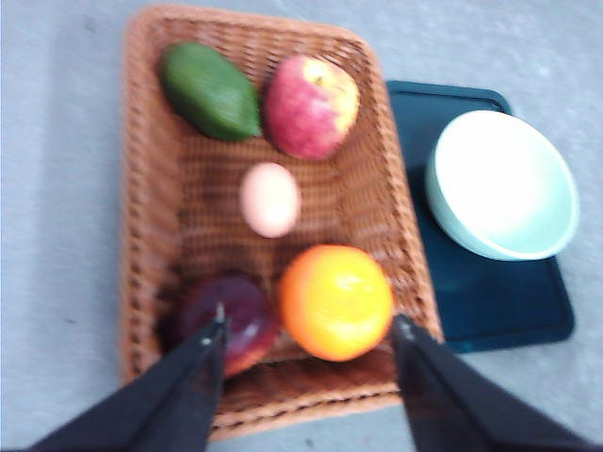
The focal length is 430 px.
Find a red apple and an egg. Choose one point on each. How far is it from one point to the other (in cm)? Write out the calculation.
Red apple: pixel (311, 103), depth ≈ 30.6 cm
Egg: pixel (268, 197), depth ≈ 30.6 cm
Offset in the image plane ≈ 7.4 cm
Depth offset = 30.6 - 30.6 = 0.0 cm
Distance = √(offset in the image plane² + depth offset²) = √(7.4² + 0.0²) = 7.4 cm
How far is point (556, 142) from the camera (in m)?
0.492
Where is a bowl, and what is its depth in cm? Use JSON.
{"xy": [501, 185], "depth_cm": 42.1}
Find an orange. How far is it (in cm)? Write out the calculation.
Pixel: (335, 300)
Edge pixels: (335, 245), (335, 361)
Span in the image = 361 - 245 = 116 px
Physical span ≈ 7.5 cm
Depth = focal length · physical span / span in the image = 430 · 7.5 / 116 = 27.8 cm
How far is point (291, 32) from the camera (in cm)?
34.8
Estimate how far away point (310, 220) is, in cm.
35.1
